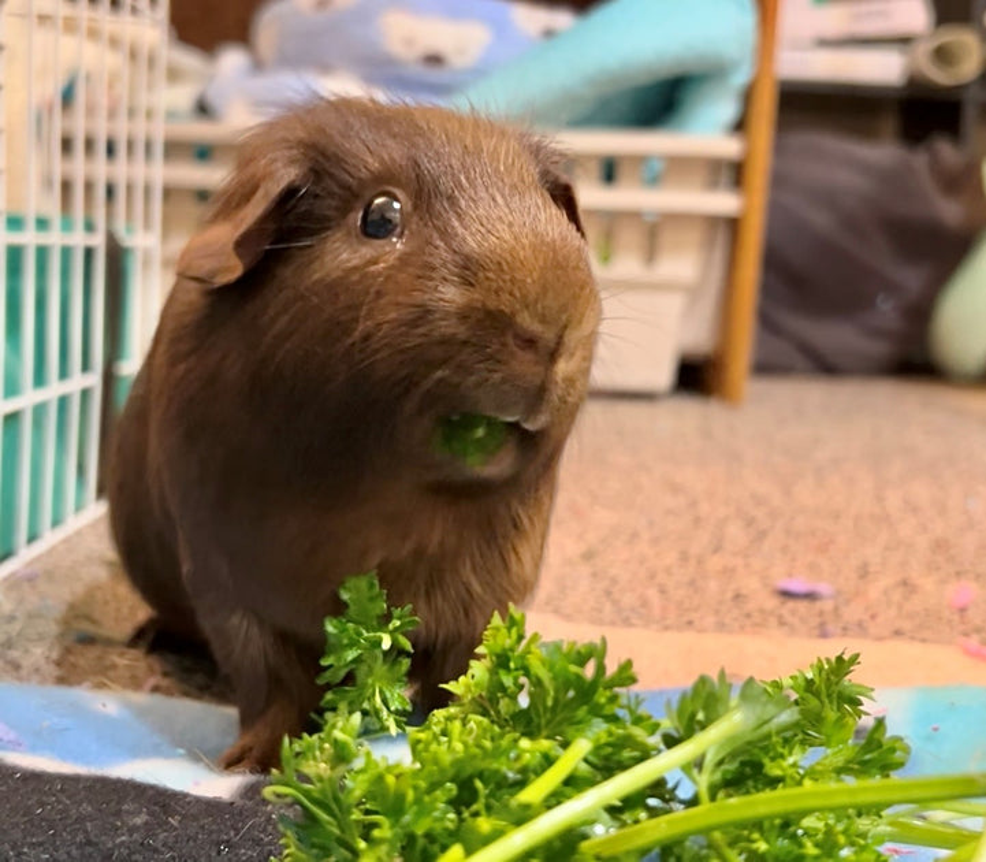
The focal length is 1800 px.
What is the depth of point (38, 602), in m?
0.52
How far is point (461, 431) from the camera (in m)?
0.38
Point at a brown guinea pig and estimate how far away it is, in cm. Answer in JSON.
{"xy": [354, 396], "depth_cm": 37.7}
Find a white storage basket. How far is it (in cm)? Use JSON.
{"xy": [618, 220], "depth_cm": 96.0}
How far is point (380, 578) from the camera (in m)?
0.40
